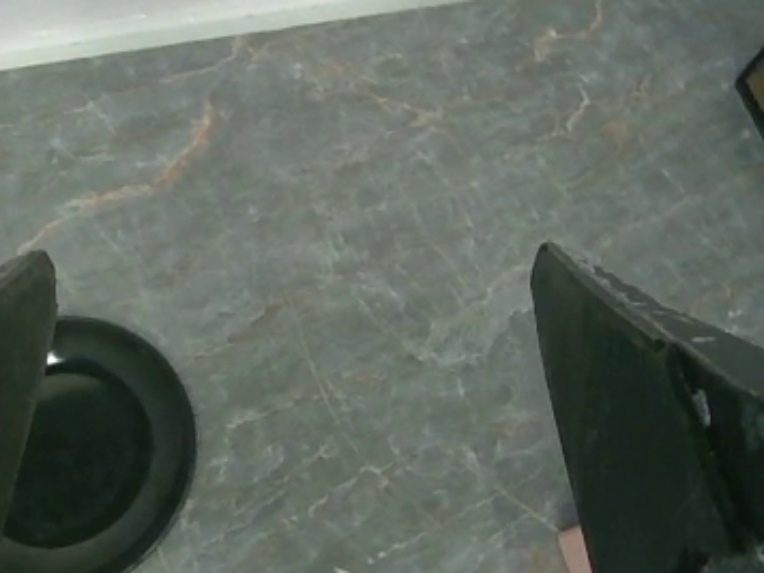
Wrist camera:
fingertips → the black round dish seen at column 108, row 462 ... 0.366 meters
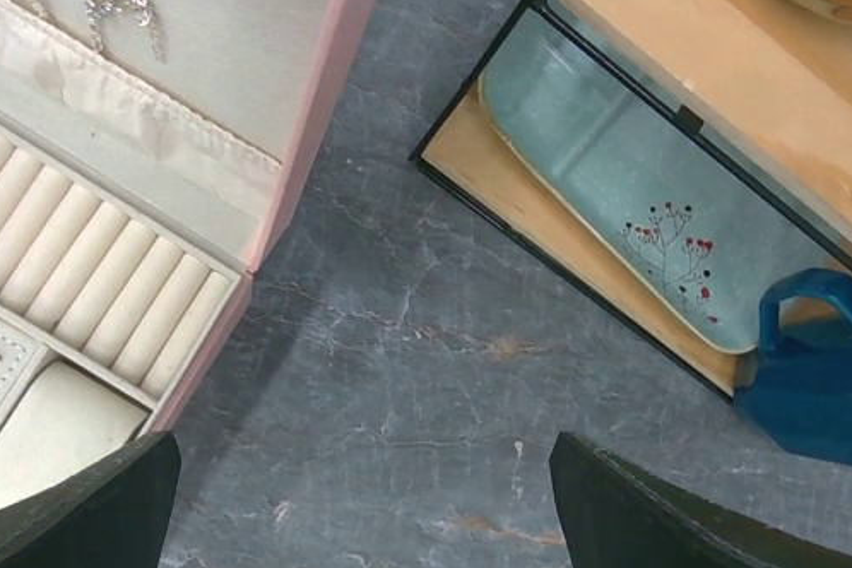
fingertips → the box lid seen at column 206, row 137 ... 0.140 meters
